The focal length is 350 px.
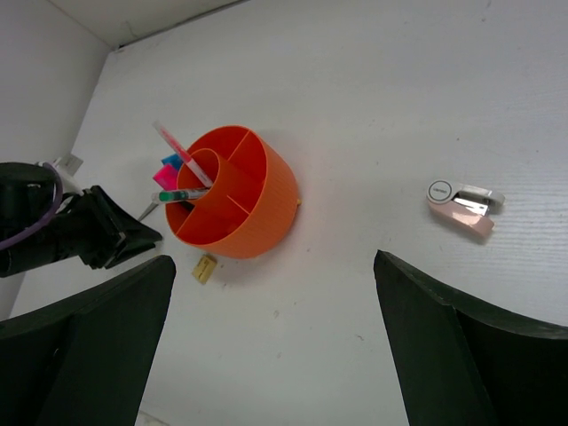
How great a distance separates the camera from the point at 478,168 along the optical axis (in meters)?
0.349

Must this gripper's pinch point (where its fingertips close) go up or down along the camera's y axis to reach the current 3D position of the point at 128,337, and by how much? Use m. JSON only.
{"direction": "down", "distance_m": 0.018}

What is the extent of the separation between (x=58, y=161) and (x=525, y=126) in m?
0.575

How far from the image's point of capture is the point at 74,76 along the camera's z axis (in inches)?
33.04

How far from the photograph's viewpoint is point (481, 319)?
0.076 meters

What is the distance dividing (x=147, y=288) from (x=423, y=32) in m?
0.457

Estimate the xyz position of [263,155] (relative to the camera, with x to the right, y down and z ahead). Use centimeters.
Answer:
(-2.6, -7.0, 41.3)

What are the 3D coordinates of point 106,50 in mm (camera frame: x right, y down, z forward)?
(-467, -430, 901)

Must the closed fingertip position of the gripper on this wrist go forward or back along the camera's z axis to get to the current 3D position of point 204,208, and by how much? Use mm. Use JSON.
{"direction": "forward", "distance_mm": 232}

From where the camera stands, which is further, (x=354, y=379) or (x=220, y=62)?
(x=220, y=62)

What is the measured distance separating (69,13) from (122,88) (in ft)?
0.804

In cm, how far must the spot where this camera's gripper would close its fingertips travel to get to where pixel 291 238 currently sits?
28.4

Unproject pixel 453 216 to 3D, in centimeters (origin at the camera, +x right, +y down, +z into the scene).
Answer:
(15.5, 0.1, 32.4)

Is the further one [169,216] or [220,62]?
[220,62]

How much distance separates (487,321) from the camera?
2.91 inches

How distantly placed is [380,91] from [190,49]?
43.5cm

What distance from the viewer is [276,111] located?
1.687 ft

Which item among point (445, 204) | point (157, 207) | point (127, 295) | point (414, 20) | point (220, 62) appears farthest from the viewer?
point (220, 62)

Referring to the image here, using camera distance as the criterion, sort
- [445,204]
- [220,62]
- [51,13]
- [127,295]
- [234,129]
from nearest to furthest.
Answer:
[127,295]
[445,204]
[234,129]
[220,62]
[51,13]

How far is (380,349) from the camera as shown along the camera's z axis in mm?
342

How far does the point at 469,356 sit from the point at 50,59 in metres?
1.003

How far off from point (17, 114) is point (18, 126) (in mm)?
24

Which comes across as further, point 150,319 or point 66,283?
point 66,283

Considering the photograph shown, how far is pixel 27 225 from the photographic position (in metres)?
0.362

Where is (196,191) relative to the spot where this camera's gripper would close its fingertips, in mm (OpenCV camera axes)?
(-85, -44, 208)

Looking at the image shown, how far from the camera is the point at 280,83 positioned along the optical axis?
1.737 feet

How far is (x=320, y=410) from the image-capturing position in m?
0.351
